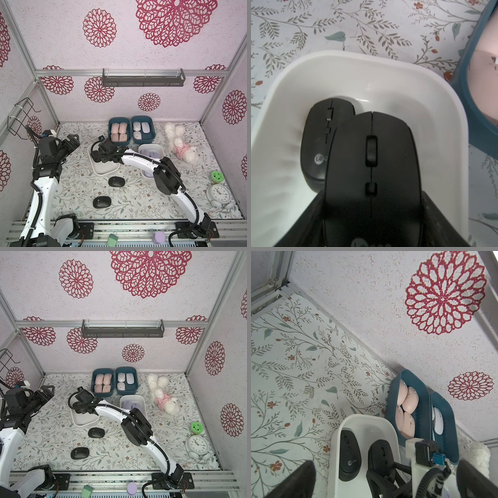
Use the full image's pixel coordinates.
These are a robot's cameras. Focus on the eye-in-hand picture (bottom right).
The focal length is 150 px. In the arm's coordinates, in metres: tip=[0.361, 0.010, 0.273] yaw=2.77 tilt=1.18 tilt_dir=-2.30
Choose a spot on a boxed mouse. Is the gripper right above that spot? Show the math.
Boxed mouse: at (349, 458)
Going straight down, the gripper lands at: (291, 480)
Error right in the image ≈ 0.092 m
Error up in the image ≈ 0.038 m
Image right, in the arm's axes = (cos(yaw), sin(yaw)) = (cos(2.77), sin(2.77)) = (-0.932, 0.363)
Image up, in the arm's axes = (-sin(yaw), cos(yaw)) = (-0.363, -0.932)
Move = error right * image right + error up * image up = 0.092 * (-0.932, 0.363) + 0.038 * (-0.363, -0.932) = (-0.100, -0.002) m
Goal = tip + move = (0.361, 0.010) + (-0.100, -0.002) = (0.261, 0.008) m
Length of the move = sqrt((-0.100)^2 + (-0.002)^2) = 0.100 m
Lined up (within 0.02 m)? 0.100 >= 0.02, so no
